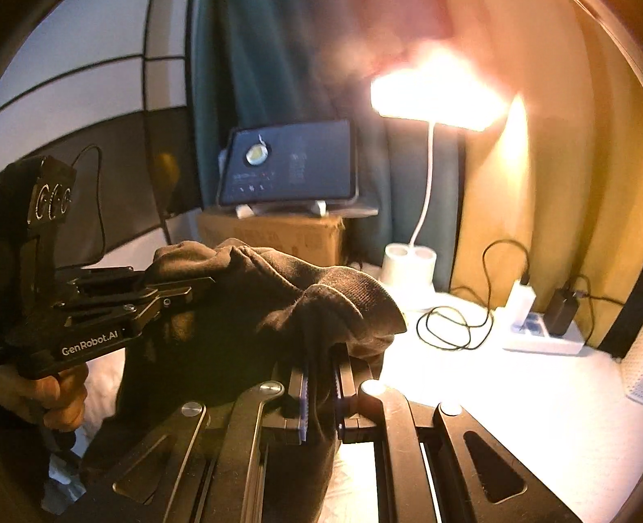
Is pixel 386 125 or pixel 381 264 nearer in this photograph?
pixel 386 125

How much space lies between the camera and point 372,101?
25.4 cm

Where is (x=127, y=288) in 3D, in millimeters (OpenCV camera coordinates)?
(-138, 17, 139)

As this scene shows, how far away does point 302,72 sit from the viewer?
0.40 meters

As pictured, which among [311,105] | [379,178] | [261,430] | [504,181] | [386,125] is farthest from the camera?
[311,105]

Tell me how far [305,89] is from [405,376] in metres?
0.53

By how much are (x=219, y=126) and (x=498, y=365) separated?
0.66 meters

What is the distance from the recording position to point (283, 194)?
39.8cm

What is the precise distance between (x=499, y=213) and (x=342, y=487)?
1.263 ft

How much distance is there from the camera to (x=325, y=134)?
0.40 meters

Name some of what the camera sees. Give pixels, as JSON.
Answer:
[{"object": "garment", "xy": [280, 297]}, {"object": "power strip", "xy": [541, 334]}]

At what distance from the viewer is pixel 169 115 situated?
37.5 cm

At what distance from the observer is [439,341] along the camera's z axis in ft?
1.05

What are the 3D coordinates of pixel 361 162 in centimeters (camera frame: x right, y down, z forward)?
(6.7, -16.4, 38.9)

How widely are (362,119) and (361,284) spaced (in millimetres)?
356

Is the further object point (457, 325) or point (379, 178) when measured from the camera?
point (379, 178)

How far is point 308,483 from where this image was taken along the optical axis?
0.10m

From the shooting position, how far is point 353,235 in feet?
1.58
